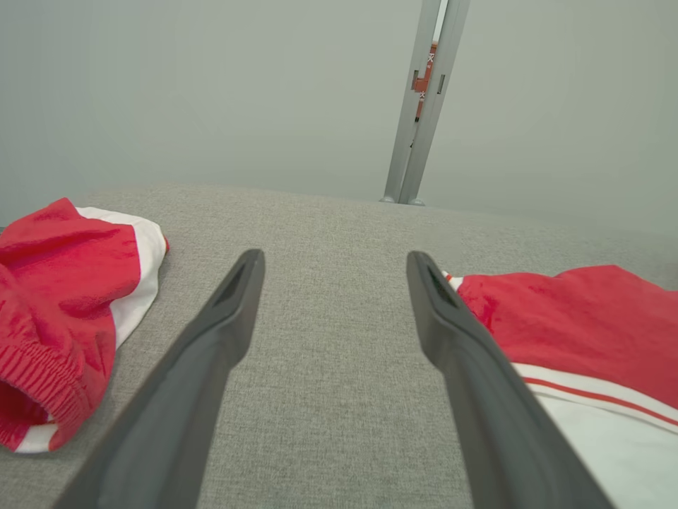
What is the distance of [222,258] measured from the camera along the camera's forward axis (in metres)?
0.298

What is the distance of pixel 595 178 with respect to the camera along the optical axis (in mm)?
773

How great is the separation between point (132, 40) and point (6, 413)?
66.1cm

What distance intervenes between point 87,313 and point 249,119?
560mm

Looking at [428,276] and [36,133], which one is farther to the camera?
[36,133]

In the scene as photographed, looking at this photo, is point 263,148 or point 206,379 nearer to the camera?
point 206,379

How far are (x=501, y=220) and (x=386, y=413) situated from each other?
334mm

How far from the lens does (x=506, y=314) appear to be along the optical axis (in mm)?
236

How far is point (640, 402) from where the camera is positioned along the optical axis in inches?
8.04

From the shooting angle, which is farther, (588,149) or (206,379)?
(588,149)

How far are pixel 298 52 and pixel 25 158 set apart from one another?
62.3 centimetres

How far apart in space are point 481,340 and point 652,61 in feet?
2.930

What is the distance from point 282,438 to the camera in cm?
18.5

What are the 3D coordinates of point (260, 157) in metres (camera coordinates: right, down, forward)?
(-0.164, -0.205, 0.711)

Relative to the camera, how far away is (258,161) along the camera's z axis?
0.716 metres

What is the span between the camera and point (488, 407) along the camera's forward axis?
0.207ft

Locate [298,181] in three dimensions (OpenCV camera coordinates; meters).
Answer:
(-0.089, -0.161, 0.746)

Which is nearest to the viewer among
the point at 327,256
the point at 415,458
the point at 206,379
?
the point at 206,379

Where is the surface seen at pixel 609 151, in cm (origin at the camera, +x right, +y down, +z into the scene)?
(58.0, -22.1, 73.9)

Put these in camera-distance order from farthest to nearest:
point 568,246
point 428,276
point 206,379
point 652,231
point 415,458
1. point 652,231
2. point 568,246
3. point 415,458
4. point 428,276
5. point 206,379

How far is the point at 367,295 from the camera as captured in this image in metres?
0.280

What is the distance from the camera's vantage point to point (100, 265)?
0.224 m

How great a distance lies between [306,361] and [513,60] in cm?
68.7
